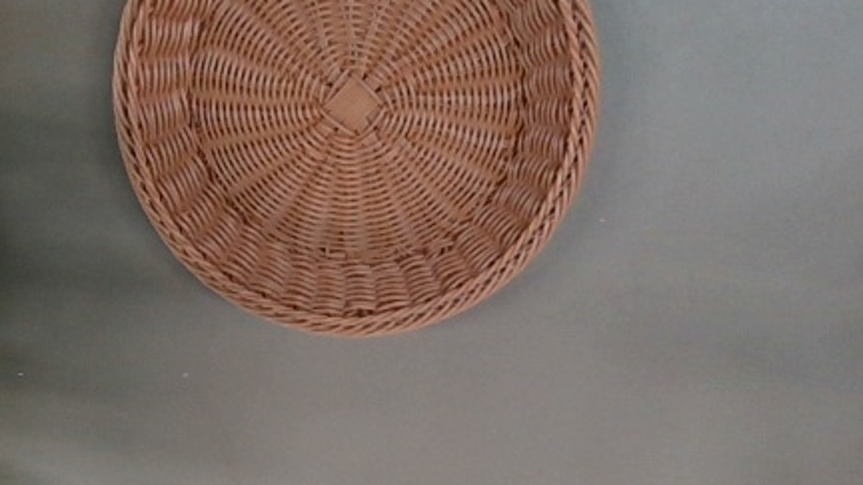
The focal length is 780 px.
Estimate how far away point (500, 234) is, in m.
0.504
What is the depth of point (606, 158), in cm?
51.7
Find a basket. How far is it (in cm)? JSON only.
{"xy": [356, 58], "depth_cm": 49.5}
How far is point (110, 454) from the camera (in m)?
0.641
